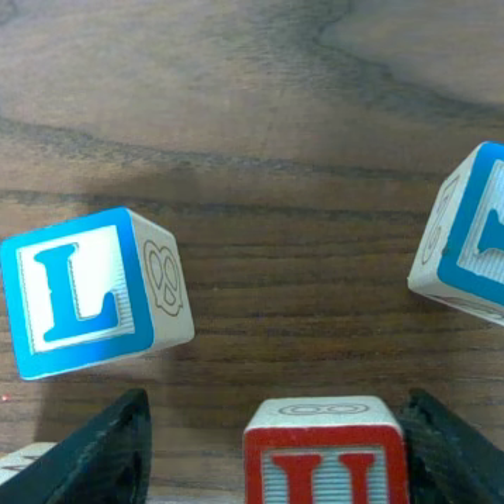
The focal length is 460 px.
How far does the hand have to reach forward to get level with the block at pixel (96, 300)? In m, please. 0.008m
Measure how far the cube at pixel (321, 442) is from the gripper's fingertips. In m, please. 0.016m
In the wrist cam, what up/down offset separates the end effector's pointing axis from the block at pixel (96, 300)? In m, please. up by 0.023m
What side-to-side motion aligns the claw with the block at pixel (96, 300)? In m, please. left by 0.034m
